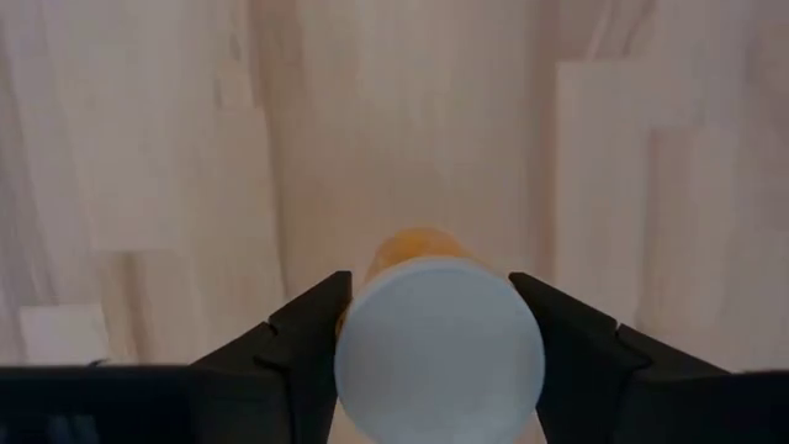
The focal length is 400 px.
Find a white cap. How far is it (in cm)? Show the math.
Location: (439, 359)
Edges: (337, 350), (543, 350)
Size in pixels = 543 - 337 = 206 px
Real size ~ 4.2 cm
Depth = focal length * real size / size in pixels = 400 * 4.2 / 206 = 8.2 cm
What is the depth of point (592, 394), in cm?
6.7
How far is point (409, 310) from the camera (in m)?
0.08
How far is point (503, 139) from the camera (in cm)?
19.3
